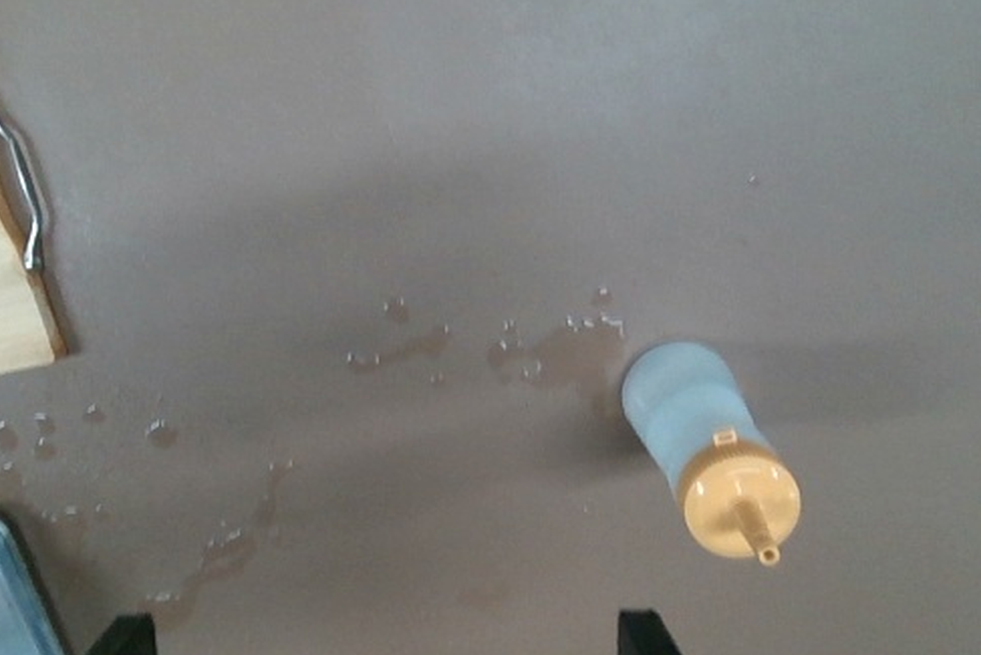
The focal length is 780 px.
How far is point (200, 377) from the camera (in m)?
0.538
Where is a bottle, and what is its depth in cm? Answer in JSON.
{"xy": [734, 490], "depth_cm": 35.6}
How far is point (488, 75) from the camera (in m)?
0.466
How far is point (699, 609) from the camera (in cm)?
55.6
